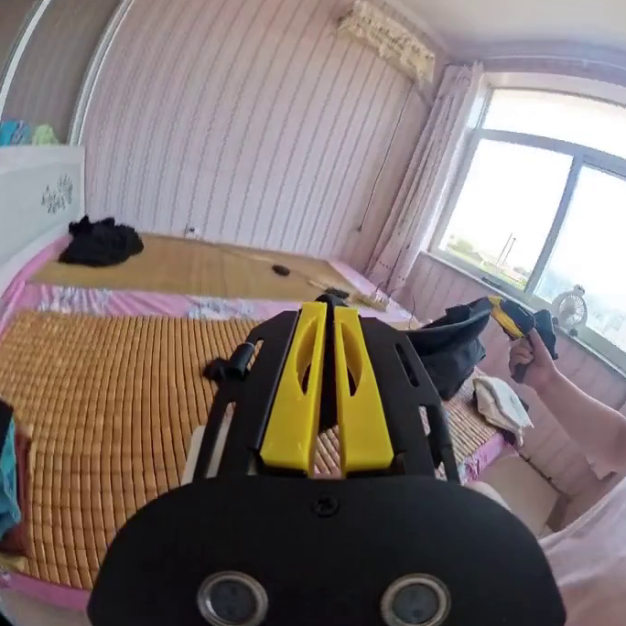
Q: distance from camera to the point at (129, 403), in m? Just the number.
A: 0.57
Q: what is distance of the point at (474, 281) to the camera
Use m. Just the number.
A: 1.86
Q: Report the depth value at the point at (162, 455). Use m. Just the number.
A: 0.49
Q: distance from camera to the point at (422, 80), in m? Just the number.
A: 1.67
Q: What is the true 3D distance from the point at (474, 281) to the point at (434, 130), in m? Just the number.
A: 1.57
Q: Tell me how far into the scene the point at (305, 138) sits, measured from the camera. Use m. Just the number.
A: 1.83
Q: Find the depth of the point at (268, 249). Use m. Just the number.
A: 2.15
